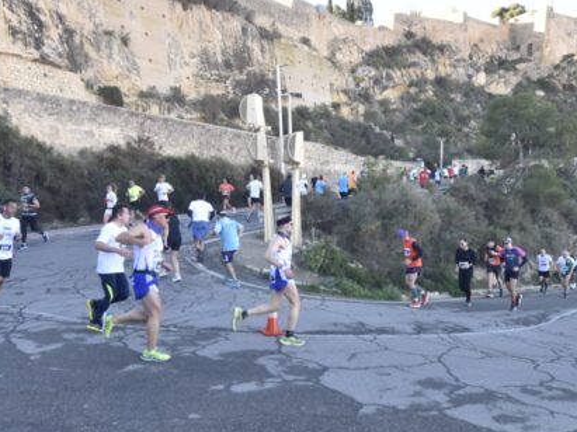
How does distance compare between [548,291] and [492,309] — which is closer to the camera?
[492,309]

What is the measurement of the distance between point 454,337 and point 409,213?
1335cm

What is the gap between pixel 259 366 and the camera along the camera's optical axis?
650cm

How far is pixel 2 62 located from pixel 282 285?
28.9 m

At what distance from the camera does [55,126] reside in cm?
2650

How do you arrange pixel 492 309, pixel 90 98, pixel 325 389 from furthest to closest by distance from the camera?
pixel 90 98, pixel 492 309, pixel 325 389

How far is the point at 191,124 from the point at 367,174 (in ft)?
34.2

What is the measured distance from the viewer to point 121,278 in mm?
7204

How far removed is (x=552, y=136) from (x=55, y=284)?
109ft

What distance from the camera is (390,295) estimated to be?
50.0 feet

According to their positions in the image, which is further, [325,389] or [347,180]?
[347,180]

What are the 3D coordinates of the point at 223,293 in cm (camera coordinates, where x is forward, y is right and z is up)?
(1141, -120, -147)

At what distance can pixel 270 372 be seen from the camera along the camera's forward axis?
20.6ft

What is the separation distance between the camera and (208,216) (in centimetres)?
1375

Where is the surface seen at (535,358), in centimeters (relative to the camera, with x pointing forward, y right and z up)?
(794, 333, -192)

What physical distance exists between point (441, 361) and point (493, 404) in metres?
1.76

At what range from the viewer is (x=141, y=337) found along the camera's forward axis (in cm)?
764

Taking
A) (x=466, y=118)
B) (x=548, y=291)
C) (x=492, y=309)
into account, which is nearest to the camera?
(x=492, y=309)

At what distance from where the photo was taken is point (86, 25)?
38005mm

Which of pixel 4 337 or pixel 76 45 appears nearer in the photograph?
pixel 4 337

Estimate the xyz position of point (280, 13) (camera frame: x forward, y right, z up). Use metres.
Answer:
(61.11, -0.75, 20.11)

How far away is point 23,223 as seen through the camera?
16905mm

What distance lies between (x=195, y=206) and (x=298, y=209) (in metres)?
3.56
